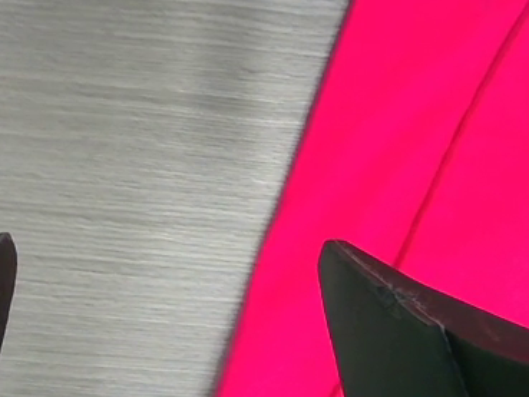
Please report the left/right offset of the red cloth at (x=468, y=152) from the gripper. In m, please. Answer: In the left-right direction, the red cloth at (x=468, y=152) is displaced from the claw by 0.153 m to the right.
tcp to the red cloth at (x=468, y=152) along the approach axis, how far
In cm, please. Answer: The along-axis distance from the fingertips to the red cloth at (x=468, y=152) works out to 11.6 cm.
